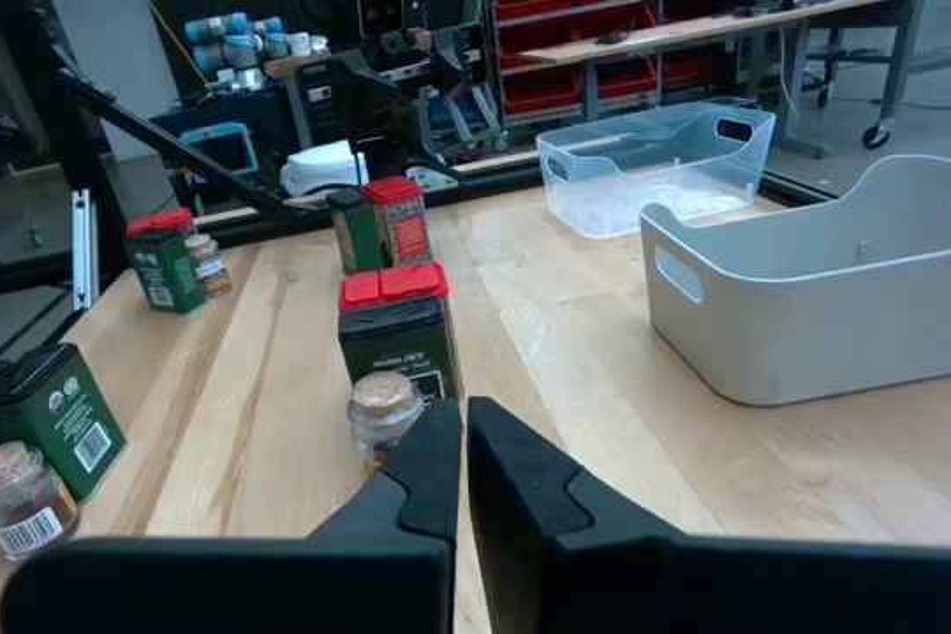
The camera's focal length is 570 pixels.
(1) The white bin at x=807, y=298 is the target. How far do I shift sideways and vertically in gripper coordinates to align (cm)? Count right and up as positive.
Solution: (18.1, -3.1)
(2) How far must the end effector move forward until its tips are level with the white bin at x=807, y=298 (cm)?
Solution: 16.1
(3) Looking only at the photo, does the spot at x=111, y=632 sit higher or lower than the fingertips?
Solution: lower
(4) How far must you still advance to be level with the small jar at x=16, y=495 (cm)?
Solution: 14.3
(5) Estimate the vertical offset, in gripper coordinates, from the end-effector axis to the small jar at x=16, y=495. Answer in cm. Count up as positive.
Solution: -13.1
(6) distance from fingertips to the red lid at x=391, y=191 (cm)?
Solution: 44.3
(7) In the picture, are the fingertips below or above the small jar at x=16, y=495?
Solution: above
